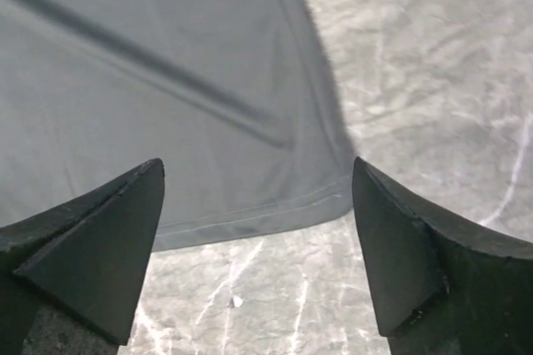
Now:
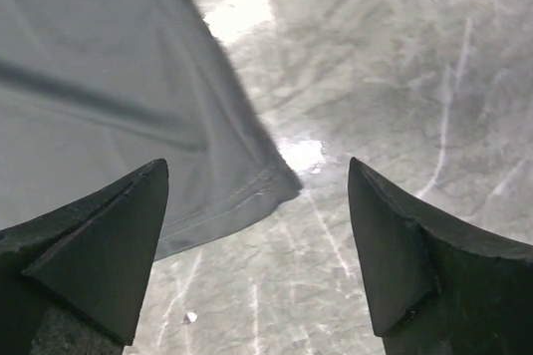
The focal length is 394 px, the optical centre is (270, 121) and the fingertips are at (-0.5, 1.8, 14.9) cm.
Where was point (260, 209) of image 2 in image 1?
[333, 210]
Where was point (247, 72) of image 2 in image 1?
[347, 86]
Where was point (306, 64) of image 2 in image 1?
[402, 89]
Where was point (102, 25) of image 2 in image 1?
[224, 22]
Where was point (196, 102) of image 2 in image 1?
[296, 104]
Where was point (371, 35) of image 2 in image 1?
[466, 75]
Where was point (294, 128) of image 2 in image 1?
[378, 143]
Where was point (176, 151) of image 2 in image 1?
[263, 145]
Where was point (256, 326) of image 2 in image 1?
[298, 321]
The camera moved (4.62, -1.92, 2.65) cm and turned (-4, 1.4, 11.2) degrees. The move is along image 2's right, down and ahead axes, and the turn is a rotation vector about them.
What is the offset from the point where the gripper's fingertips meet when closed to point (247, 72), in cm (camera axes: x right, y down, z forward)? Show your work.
In image 1: (347, 86)
Lens distortion: small
With the camera's turn undone = (347, 86) rotated by (4, -1.4, -11.2) degrees = (327, 45)
Parallax in x = 327 − 247 = 80 px
Pixels from centre = 327 − 270 = 57 px
Depth = (focal length × move right − pixels from centre × move ahead) ÷ parallax = (394 × 4.62 − 57 × 2.65) ÷ 80 = (1820.28 − 151.05) ÷ 80 = 1669.23 ÷ 80 = 20.9 cm
Right of the camera = (x − centre x) × depth ÷ focal length = (247 − 270) × 20.9 ÷ 394 = -1.2 cm
Down from the camera = (y − centre y) × depth ÷ focal length = (72 − 121) × 20.9 ÷ 394 = -2.6 cm
From the fingertips = (right, down, depth) − fingertips = (-1.2, -2.6, 20.9) − (-0.5, 1.8, 14.9) = (-0.7, -4.4, 6.0) cm
Between the fingers? no
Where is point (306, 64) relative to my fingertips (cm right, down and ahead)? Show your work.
In image 1: (402, 89)
Lens distortion: small
With the camera's turn undone = (402, 89) rotated by (4, -1.4, -11.2) degrees = (381, 37)
Parallax in x = 381 − 306 = 75 px
Pixels from centre = 381 − 270 = 111 px
Depth = (focal length × move right − pixels from centre × move ahead) ÷ parallax = (394 × 4.62 − 111 × 2.65) ÷ 75 = (1820.28 − 294.15) ÷ 75 = 1526.13 ÷ 75 = 20.3 cm
Right of the camera = (x − centre x) × depth ÷ focal length = (306 − 270) × 20.3 ÷ 394 = 1.9 cm
Down from the camera = (y − centre y) × depth ÷ focal length = (64 − 121) × 20.3 ÷ 394 = -2.9 cm
From the fingertips = (right, down, depth) − fingertips = (1.9, -2.9, 20.3) − (-0.5, 1.8, 14.9) = (2.4, -4.7, 5.4) cm
Between the fingers? no
